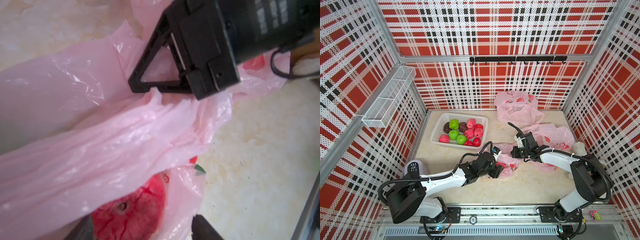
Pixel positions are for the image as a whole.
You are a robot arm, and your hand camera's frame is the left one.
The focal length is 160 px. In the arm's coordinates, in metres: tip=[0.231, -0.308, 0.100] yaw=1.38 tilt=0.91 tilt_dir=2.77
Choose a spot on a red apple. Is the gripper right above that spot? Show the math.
Red apple: at (129, 220)
Going straight down, the gripper lands at: (131, 221)
Error right in the picture ≈ -0.002 m
Error up in the picture ≈ 0.002 m
Picture right, in the arm's axes = (cos(yaw), sin(yaw)) = (cos(1.38), sin(1.38)) = (0.190, 0.982)
Picture up, in the arm's axes = (-sin(yaw), cos(yaw)) = (-0.982, 0.190)
Move = error right × picture right + error up × picture up = -0.002 × (0.190, 0.982) + 0.002 × (-0.982, 0.190) = (-0.002, -0.002) m
New position = tip + move = (0.231, -0.308) + (-0.002, -0.002) = (0.229, -0.310) m
Distance to move = √((-0.002)² + (-0.002)²) = 0.003 m
Lined up (within 0.02 m)? 0.003 < 0.02, so yes
